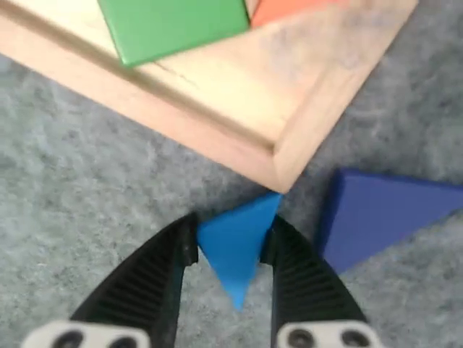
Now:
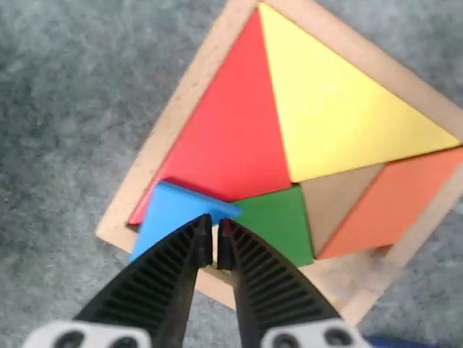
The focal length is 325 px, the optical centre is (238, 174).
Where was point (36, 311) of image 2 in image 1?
out of view
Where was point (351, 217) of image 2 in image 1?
out of view
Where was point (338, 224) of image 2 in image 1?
out of view
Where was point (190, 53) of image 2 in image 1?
out of view
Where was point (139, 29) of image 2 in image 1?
out of view
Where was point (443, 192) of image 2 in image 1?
out of view
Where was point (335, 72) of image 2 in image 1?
out of view
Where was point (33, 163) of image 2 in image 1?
out of view
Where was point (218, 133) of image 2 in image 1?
out of view
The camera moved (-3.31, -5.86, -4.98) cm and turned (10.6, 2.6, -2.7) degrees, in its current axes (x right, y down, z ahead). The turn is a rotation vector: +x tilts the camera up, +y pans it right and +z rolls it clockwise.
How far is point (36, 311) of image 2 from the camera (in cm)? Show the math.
Same point in image 1: out of view, so can't triangulate
Depth by eye ≈ 15.2 cm
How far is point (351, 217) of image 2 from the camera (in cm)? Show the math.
Same point in image 1: out of view, so can't triangulate
Depth by eye ≈ 13.7 cm
